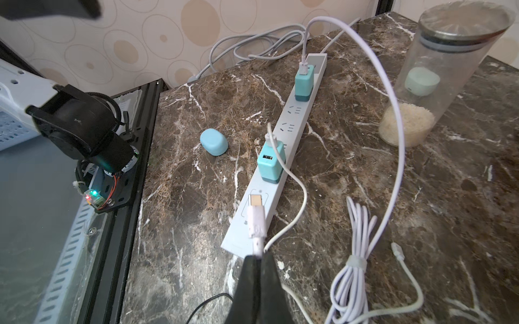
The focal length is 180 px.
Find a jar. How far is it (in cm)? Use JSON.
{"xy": [460, 27], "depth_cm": 16.8}
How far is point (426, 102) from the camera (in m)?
0.221
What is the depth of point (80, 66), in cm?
50.8
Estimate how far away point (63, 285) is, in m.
0.270
